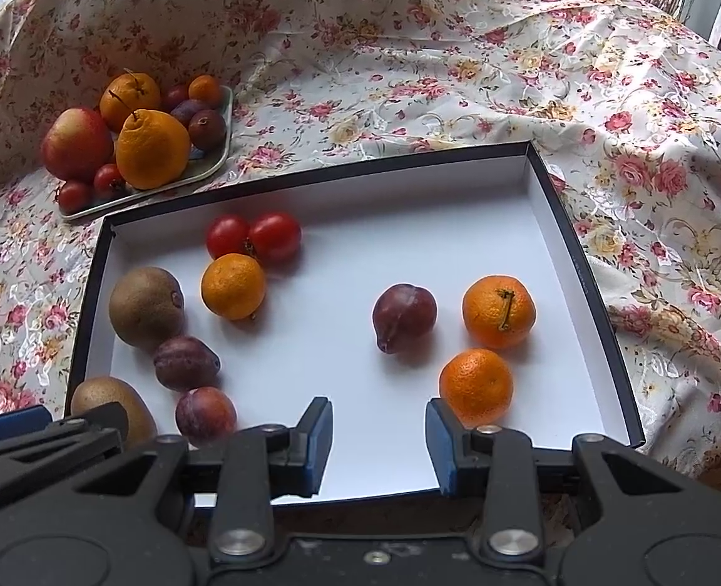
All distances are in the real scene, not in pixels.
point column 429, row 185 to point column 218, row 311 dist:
169 millimetres.
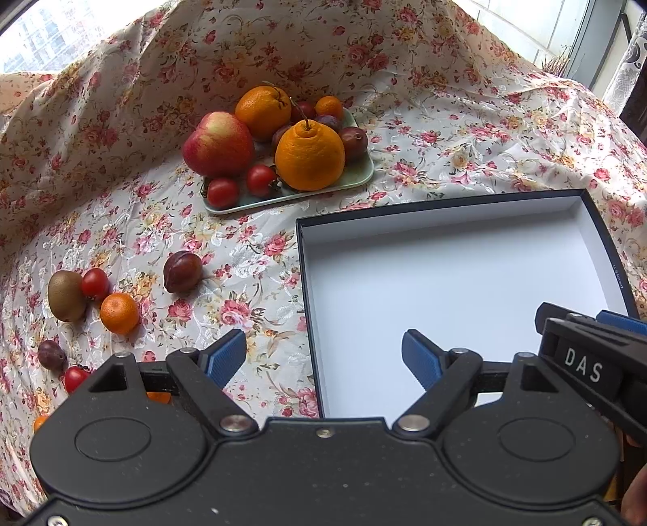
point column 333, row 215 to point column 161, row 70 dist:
280 millimetres.
